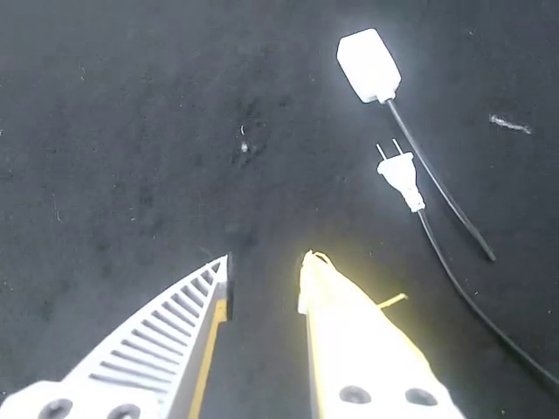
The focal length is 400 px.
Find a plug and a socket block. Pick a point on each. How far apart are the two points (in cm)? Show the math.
Plug: at (396, 174), depth: about 26.1 cm
Socket block: at (369, 65), depth: about 28.0 cm
Offset across the image: about 7.9 cm
Depth offset = 28.0 - 26.1 = 1.9 cm
Total distance = sqrt(offset across the image^2 + depth offset^2) = sqrt(7.9^2 + 1.9^2) = 8.1 cm
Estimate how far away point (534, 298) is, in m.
0.238
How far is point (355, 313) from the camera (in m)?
0.096
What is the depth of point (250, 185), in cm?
26.8
